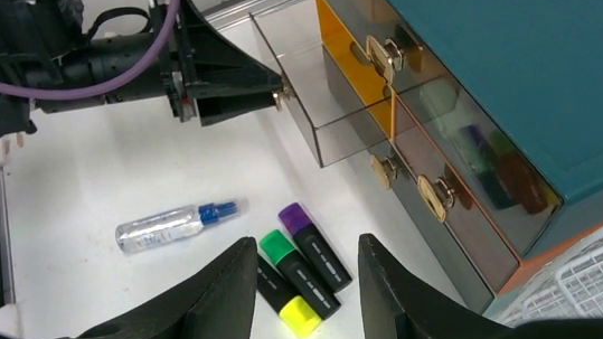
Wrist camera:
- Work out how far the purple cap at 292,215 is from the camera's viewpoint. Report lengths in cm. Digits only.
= 46.3
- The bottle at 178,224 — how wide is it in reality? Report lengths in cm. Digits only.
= 3.2
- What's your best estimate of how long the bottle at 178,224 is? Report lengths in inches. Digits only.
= 5.1
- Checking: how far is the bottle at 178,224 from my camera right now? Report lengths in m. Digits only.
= 0.468
